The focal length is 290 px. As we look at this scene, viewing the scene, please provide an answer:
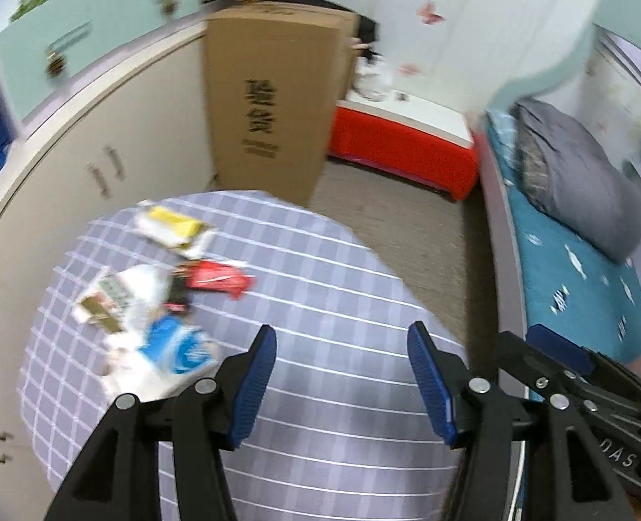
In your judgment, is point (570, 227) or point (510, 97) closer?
point (570, 227)

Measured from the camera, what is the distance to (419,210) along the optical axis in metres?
1.42

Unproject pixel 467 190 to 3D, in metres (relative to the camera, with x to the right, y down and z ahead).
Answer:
(0.786, -0.377, 1.367)

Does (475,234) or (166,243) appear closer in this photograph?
(166,243)

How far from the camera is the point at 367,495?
225 mm

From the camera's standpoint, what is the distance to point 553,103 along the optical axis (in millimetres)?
1017

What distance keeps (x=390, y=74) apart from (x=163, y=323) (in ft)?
4.79

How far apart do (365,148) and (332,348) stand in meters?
1.22

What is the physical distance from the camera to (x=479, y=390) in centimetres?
6.7

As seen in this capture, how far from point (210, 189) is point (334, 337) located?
1163 mm

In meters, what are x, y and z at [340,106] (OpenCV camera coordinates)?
(0.083, -0.713, 1.189)

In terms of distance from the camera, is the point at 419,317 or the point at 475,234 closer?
the point at 419,317

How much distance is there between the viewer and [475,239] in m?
1.37

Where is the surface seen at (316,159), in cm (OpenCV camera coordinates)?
(-2.0, -39.4, 107.4)

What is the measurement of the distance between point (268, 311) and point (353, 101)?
3.871ft

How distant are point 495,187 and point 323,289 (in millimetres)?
1129

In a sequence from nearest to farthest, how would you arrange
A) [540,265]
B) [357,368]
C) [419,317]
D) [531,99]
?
[357,368]
[419,317]
[540,265]
[531,99]

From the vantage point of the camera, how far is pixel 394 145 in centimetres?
126.9

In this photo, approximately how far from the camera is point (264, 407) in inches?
10.48

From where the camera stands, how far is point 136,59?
1.713 feet

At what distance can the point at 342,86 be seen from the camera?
1.06 meters

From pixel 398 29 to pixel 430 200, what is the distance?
0.95 m

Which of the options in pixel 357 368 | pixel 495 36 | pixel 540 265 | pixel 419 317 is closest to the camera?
pixel 357 368
